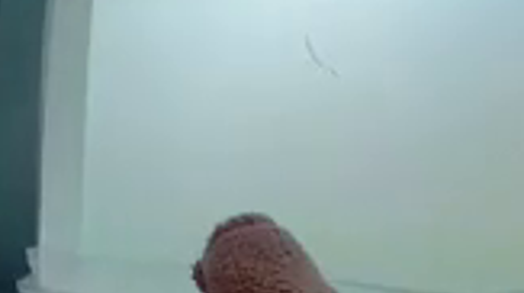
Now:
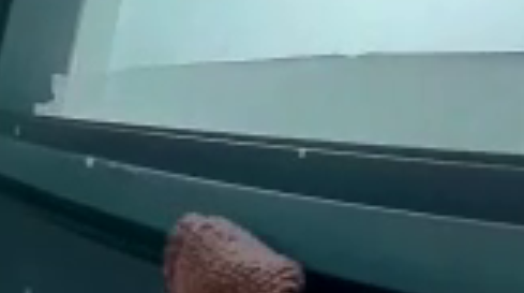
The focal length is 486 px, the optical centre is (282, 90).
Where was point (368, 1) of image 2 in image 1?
[315, 207]
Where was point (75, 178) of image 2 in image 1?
out of view
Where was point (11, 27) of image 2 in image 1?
out of view
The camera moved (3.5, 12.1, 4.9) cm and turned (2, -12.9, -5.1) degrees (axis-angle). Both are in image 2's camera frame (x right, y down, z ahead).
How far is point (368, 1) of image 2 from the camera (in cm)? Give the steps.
Same point in image 1: (315, 207)
Lens distortion: small
Without the rotation = (315, 207) rotated by (-2, 12.9, 5.1) degrees = (417, 238)
Parallax in y = 238 - 1 = 237 px
Pixels from centre = 238 - 90 = 148 px
Depth = (focal length * move down - pixels from centre * move ahead) / parallax = (486 * 12.1 - 148 * 4.9) / 237 = (5880.6 - 725.2) / 237 = 5155.4 / 237 = 21.8 cm
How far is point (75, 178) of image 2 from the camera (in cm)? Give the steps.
Same point in image 1: out of view, so can't triangulate
Depth: about 15.1 cm
